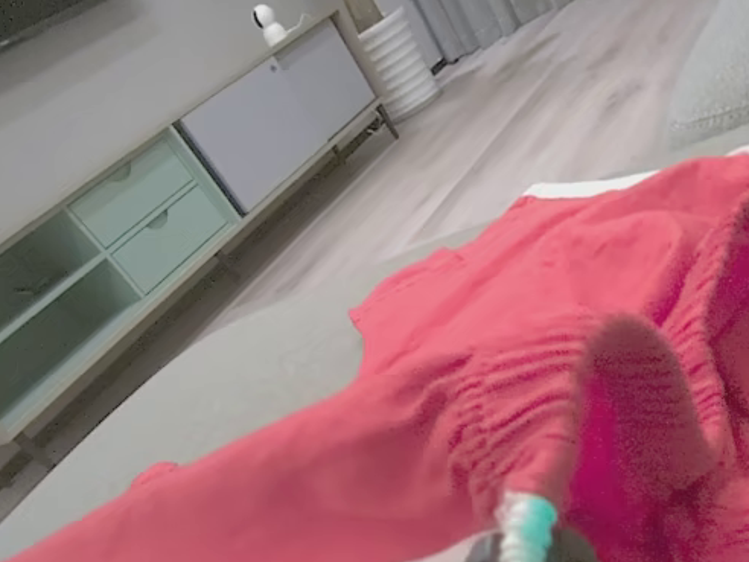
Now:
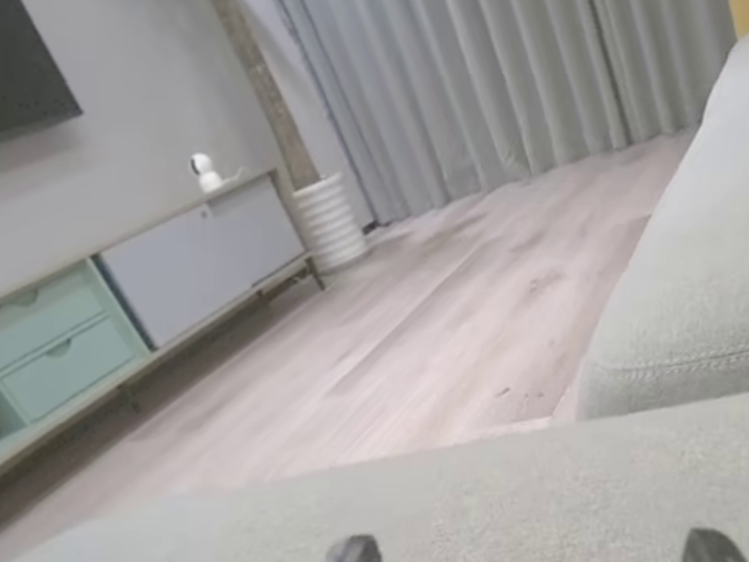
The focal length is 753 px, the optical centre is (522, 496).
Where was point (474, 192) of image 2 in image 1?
[544, 12]
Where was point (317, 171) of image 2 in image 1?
[378, 8]
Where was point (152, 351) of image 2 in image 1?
[243, 216]
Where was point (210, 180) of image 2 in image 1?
[274, 32]
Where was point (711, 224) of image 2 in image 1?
out of view
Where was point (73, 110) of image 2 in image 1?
out of view
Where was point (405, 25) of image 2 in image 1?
out of view
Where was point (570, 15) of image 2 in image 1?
out of view
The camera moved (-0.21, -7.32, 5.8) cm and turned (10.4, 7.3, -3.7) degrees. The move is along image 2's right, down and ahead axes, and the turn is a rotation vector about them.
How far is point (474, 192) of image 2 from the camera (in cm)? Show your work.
Same point in image 1: (544, 12)
Lens distortion: small
With the camera's turn undone = (544, 12) rotated by (-10.4, -7.3, 3.7) degrees = (474, 185)
Shift in y = 185 - 192 = -7 px, too small to triangulate
Depth by eye ~ 371.4 cm
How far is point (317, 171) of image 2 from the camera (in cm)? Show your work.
Same point in image 1: (378, 8)
Lens distortion: small
With the camera's turn undone = (378, 8) rotated by (-10.4, -7.3, 3.7) degrees = (320, 162)
Shift in y = 162 - 171 = -9 px, too small to triangulate
Depth by eye ~ 334.3 cm
